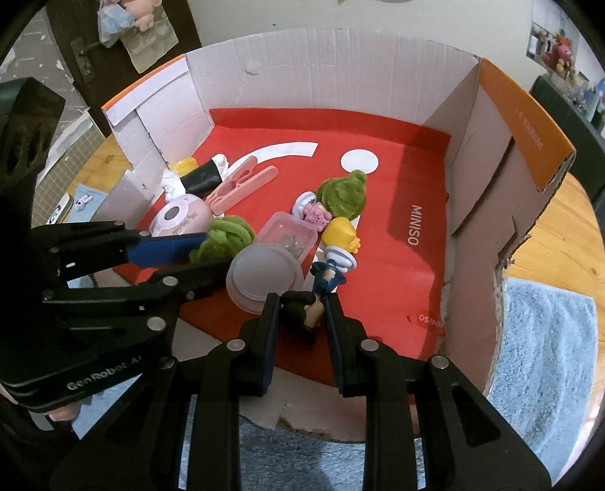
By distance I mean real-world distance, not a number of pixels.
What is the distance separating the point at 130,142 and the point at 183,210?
9.9 cm

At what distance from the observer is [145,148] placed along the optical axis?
6.89 inches

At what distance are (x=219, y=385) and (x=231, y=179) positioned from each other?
6.19 inches

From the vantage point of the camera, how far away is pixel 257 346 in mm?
77

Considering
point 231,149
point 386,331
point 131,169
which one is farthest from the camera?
point 231,149

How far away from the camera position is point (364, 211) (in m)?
0.160

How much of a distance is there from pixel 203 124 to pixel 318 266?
0.736 ft

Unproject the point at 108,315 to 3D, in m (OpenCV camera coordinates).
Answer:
(-0.074, 0.029, 0.064)

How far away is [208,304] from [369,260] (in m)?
0.106

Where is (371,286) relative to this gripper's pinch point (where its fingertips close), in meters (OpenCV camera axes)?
(0.040, -0.011, 0.001)

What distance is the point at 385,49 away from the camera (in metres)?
0.121

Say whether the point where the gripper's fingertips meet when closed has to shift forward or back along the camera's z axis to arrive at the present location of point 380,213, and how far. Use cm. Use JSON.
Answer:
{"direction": "forward", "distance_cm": 2.7}

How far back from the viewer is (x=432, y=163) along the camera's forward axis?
173 mm

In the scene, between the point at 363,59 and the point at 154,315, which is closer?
the point at 154,315

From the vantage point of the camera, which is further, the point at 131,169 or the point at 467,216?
the point at 131,169

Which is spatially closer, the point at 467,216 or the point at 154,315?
the point at 154,315

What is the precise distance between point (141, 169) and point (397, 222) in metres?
0.228

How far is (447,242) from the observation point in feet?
0.450

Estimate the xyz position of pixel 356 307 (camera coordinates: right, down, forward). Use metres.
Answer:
(0.031, 0.037, 0.125)

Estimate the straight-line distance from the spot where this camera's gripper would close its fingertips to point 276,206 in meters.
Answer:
0.079

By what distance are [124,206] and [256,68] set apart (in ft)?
0.582

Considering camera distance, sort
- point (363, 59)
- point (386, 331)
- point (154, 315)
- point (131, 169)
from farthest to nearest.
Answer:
point (131, 169) → point (363, 59) → point (386, 331) → point (154, 315)

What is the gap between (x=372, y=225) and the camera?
0.500 ft

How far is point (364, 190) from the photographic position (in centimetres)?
13.5

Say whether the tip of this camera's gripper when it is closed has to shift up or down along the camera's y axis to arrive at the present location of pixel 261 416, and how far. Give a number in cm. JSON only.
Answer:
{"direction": "down", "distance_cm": 2.5}

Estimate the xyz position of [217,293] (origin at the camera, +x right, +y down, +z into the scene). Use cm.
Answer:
(-5.4, 3.4, 14.1)

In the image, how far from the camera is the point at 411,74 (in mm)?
129
